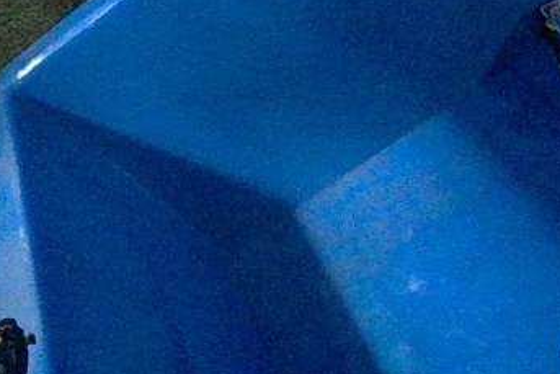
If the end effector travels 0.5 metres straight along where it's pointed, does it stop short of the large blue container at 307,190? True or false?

False.

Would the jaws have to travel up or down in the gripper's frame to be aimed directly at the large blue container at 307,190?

Down.

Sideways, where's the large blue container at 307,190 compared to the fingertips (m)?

0.027 metres to the right.

